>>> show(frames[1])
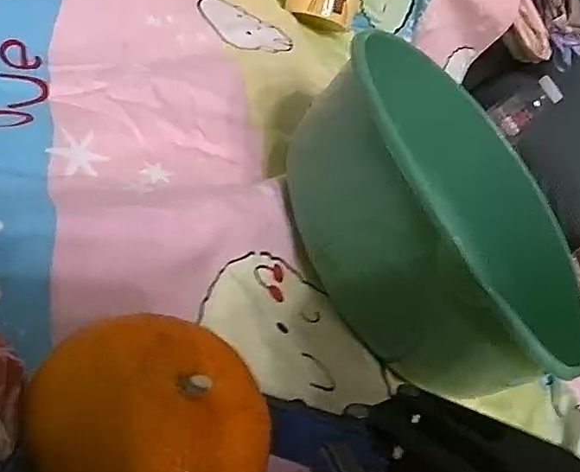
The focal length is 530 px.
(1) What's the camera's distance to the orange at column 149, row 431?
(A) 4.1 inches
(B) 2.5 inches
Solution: (A) 4.1 inches
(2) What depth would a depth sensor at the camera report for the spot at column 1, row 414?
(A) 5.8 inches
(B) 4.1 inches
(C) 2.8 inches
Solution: (B) 4.1 inches
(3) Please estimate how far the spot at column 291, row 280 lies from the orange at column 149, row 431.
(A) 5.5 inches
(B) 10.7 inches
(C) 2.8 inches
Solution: (A) 5.5 inches
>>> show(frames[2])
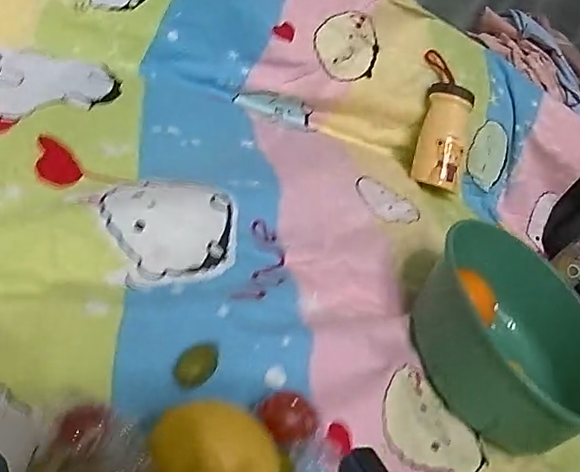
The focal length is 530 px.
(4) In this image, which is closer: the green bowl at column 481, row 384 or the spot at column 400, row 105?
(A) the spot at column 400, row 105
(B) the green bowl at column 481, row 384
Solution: (B) the green bowl at column 481, row 384
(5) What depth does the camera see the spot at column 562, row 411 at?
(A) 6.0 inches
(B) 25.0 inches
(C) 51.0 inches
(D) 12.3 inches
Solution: (D) 12.3 inches
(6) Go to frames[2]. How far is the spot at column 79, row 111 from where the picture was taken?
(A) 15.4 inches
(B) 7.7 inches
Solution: (A) 15.4 inches
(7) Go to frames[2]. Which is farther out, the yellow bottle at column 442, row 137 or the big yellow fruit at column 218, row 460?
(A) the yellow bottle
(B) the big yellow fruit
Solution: (A) the yellow bottle
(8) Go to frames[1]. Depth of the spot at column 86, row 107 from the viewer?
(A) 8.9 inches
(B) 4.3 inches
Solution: (A) 8.9 inches
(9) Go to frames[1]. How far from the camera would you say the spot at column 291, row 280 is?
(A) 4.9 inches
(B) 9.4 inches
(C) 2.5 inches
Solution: (B) 9.4 inches
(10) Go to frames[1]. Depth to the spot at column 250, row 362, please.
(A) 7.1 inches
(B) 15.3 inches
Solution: (A) 7.1 inches
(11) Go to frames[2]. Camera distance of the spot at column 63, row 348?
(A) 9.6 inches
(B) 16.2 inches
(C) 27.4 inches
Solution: (A) 9.6 inches
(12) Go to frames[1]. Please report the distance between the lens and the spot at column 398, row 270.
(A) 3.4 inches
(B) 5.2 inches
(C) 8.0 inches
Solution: (C) 8.0 inches
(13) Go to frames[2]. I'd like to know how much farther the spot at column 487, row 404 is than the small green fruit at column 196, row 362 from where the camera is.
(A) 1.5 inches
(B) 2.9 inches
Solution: (B) 2.9 inches
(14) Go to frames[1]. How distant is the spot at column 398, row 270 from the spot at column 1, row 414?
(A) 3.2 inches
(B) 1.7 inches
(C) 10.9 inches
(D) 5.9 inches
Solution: (D) 5.9 inches
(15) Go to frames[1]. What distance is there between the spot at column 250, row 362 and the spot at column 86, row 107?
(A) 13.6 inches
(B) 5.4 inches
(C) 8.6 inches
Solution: (B) 5.4 inches
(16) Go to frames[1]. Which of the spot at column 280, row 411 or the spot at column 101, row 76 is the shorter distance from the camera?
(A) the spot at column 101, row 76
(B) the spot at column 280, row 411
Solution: (B) the spot at column 280, row 411
